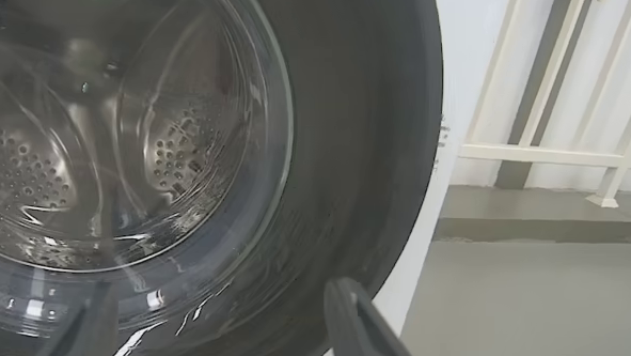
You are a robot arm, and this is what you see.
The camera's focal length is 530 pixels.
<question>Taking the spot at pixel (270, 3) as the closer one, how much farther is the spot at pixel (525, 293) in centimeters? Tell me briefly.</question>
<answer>About 89.4 cm further away.</answer>
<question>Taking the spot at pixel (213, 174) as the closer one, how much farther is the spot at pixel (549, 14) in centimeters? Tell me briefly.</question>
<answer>About 111.0 cm further away.</answer>
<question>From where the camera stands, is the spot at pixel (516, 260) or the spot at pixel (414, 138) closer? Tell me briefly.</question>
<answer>The spot at pixel (414, 138), by the look of it.</answer>
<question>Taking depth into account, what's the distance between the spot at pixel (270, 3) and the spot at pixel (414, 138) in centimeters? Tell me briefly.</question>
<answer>About 13.0 cm, straight-line.</answer>
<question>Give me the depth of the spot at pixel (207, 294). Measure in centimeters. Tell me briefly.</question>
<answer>Maybe 39.8 cm.</answer>
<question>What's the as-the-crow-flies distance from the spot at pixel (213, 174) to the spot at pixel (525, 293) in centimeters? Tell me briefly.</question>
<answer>roughly 100.1 cm</answer>
